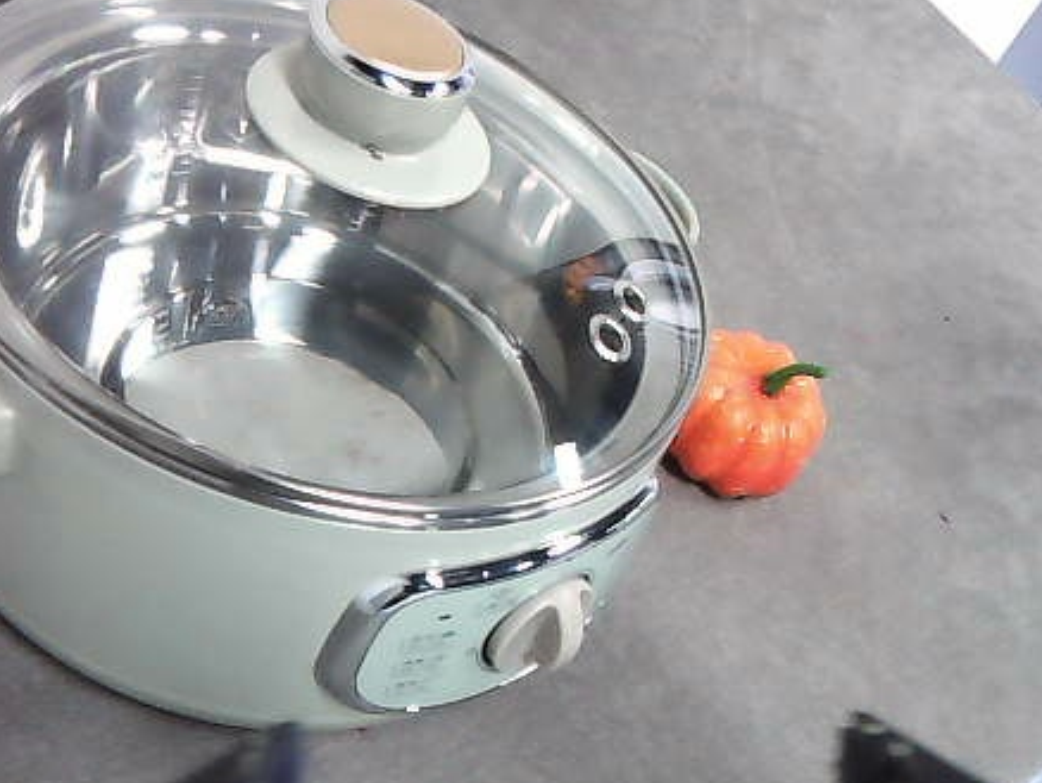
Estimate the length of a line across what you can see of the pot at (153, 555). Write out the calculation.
Real size ≈ 22.1 cm
Edges: (55, 655), (455, 27)
Size in the image = √((455 - 55)² + (655 - 27)²) = 745 px
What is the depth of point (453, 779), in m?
0.383
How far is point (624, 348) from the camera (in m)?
0.383
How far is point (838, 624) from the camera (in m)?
0.501
